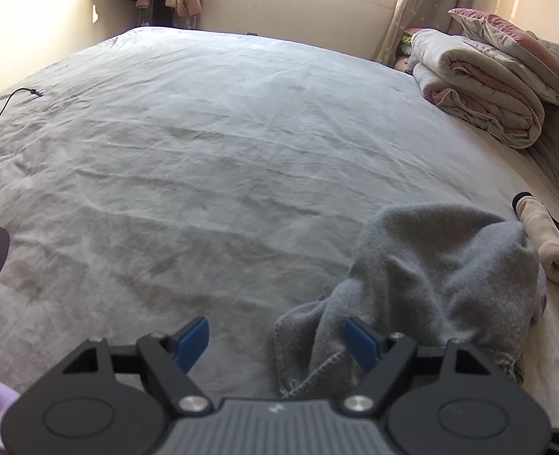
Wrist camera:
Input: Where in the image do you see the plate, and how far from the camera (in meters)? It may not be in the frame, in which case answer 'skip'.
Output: skip
